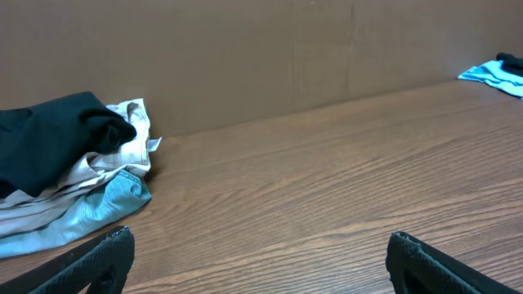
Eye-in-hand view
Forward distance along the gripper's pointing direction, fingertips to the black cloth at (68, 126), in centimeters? about 22.9 centimeters
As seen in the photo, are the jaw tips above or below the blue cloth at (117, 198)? below
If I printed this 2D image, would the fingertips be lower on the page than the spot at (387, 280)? no
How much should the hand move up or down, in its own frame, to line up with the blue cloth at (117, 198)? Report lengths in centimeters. down: 14.6 centimeters
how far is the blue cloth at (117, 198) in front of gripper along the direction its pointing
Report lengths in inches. about 8.6 inches
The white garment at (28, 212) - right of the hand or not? no
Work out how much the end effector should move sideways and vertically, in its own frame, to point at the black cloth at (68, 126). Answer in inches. left: 9.4 inches, then down: 1.9 inches
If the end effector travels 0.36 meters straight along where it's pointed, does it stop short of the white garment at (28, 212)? no
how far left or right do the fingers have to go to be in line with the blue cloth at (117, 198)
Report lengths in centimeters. left: 19.5 centimeters
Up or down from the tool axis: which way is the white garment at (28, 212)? down
